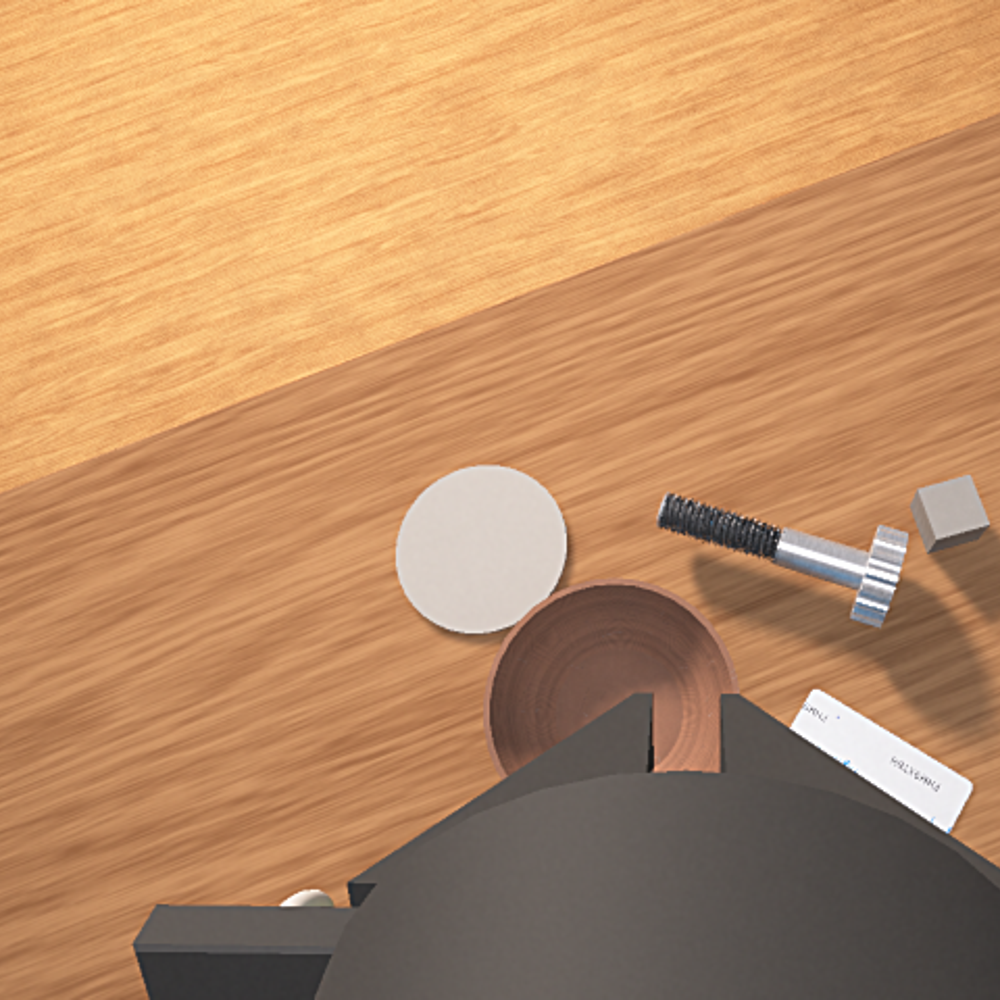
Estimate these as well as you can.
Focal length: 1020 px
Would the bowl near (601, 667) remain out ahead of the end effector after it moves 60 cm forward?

No

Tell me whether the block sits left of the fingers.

No

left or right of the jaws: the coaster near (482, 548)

left

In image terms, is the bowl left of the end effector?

Yes

